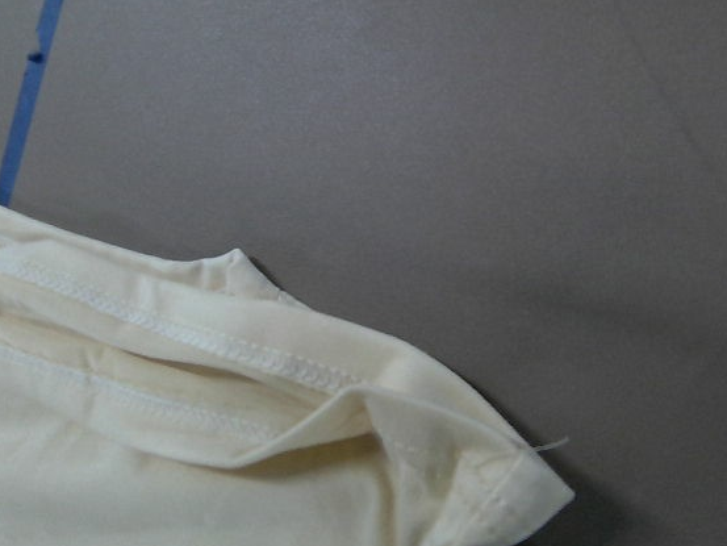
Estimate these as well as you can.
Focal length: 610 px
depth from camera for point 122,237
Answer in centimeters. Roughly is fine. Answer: 23 cm.
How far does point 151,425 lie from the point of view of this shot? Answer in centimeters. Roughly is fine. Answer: 20 cm.
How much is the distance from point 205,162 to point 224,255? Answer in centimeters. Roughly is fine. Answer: 3 cm.
